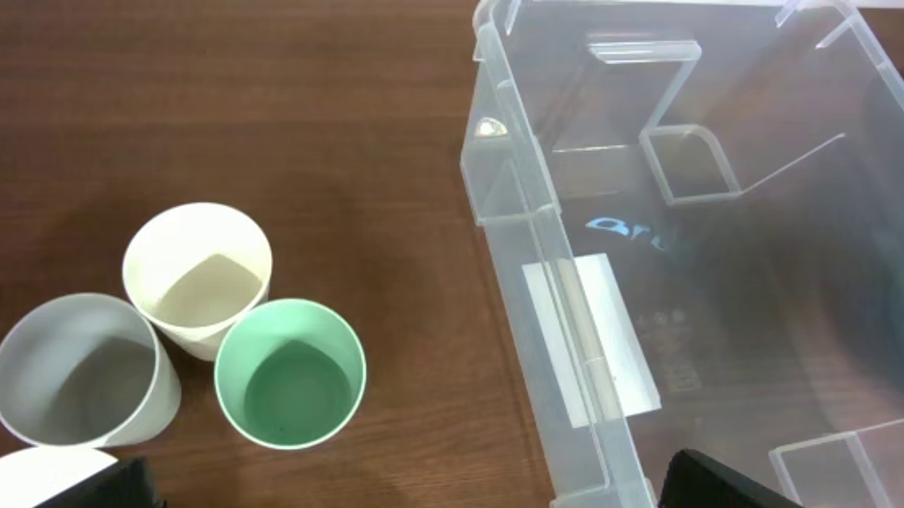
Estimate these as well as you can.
To reach the white cup at (198, 260), the hand has to go left.
In this image, the depth of the white cup at (198, 260) is roughly 33.6 cm.
The arm's lateral step to align the jaws with the green cup at (290, 360) is 8.1 cm left.
The along-axis distance from the fingertips to the green cup at (290, 360) works out to 22.0 cm.
